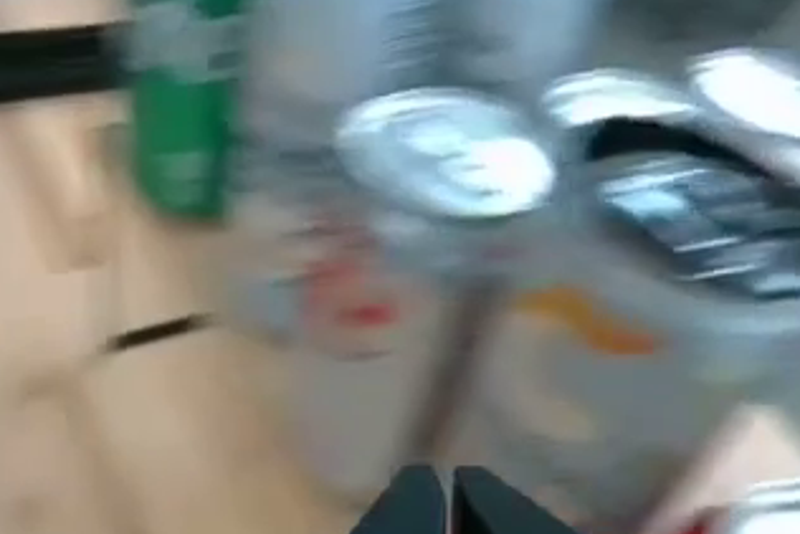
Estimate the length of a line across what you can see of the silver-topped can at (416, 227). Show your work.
True size ≈ 12.4 cm
Edge pixels: (314, 472), (472, 94)
Size in pixels = √((472 − 314)² + (472 − 94)²) = 410 px
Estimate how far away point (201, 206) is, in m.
0.344
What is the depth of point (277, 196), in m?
0.270
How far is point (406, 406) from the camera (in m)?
0.231
